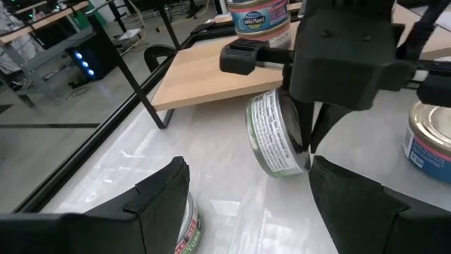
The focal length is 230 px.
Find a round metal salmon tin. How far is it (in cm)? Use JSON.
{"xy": [271, 113], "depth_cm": 18.1}
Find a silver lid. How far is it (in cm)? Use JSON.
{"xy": [430, 116], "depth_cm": 19.7}
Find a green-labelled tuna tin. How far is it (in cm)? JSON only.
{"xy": [190, 235], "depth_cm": 20.1}
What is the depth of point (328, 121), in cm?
20.0
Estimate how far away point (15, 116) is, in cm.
272.1
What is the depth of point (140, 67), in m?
2.71
